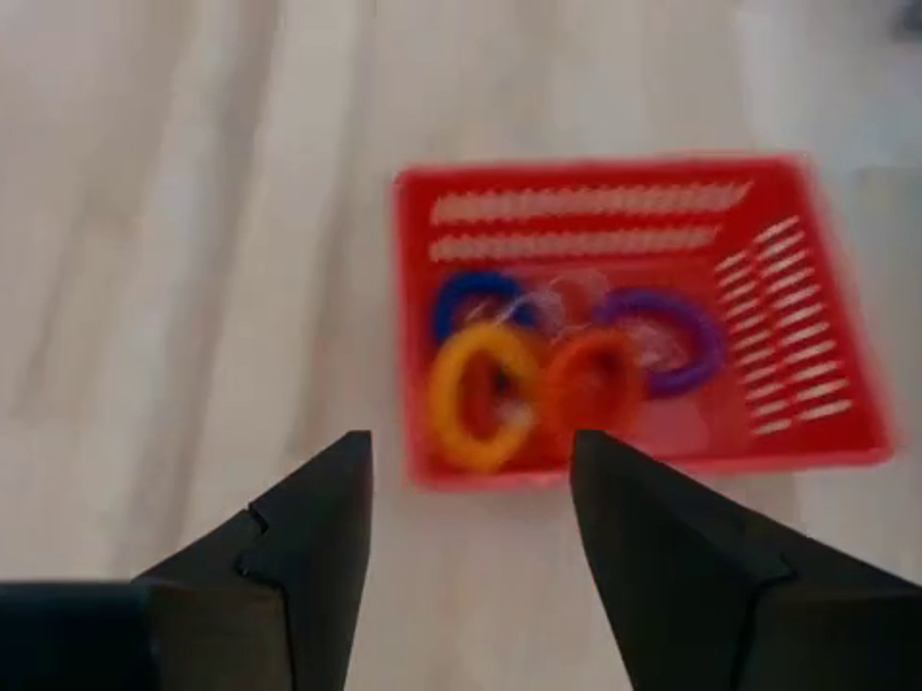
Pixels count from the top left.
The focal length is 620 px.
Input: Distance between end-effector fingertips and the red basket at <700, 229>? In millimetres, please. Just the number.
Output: 193
